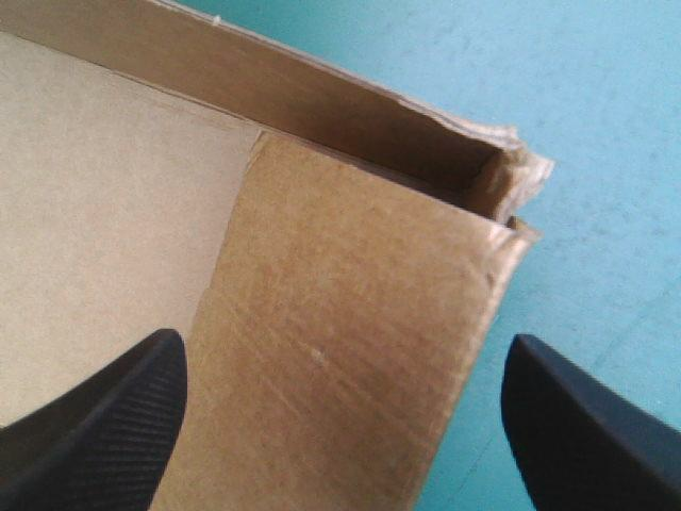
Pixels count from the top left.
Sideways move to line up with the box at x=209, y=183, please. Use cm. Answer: Close to 5.8 centimeters to the left.
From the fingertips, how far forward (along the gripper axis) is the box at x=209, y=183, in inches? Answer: Still 4.6 inches.
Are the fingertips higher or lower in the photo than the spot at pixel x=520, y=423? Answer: The fingertips are higher in the photo.
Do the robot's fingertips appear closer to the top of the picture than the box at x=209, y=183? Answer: No.
